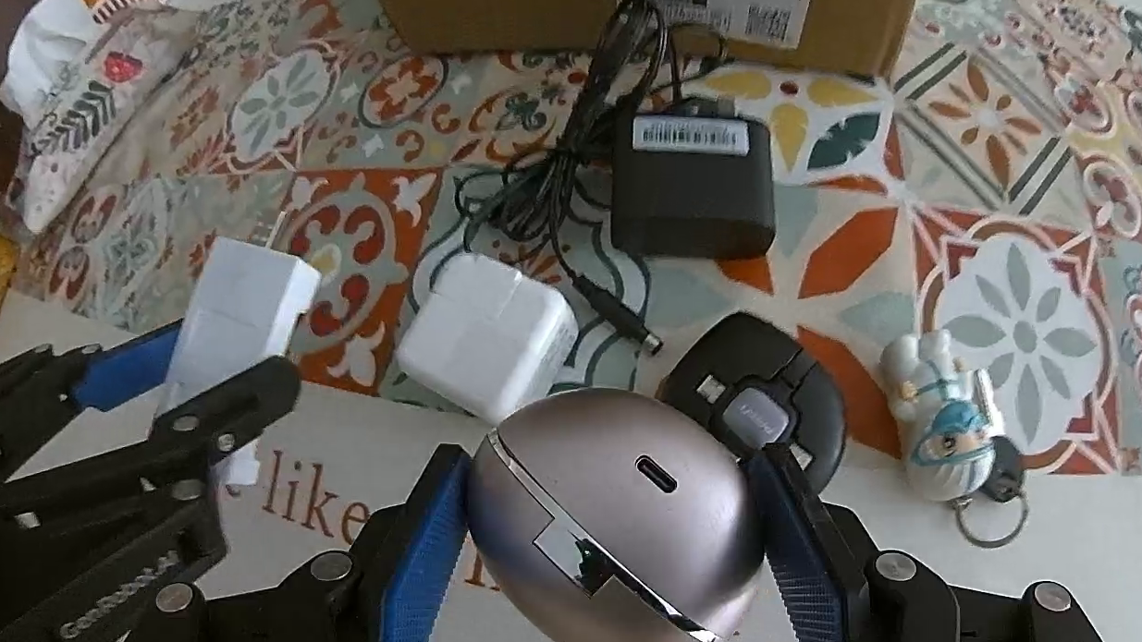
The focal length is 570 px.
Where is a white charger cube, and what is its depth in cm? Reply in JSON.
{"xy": [488, 344], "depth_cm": 16.5}
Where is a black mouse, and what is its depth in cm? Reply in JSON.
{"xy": [756, 399], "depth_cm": 14.7}
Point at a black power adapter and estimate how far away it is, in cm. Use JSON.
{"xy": [692, 196], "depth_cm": 17.2}
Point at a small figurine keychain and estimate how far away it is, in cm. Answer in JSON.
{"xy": [946, 417], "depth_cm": 13.7}
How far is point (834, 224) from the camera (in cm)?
19.2
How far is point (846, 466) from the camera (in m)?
0.16
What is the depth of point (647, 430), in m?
0.10
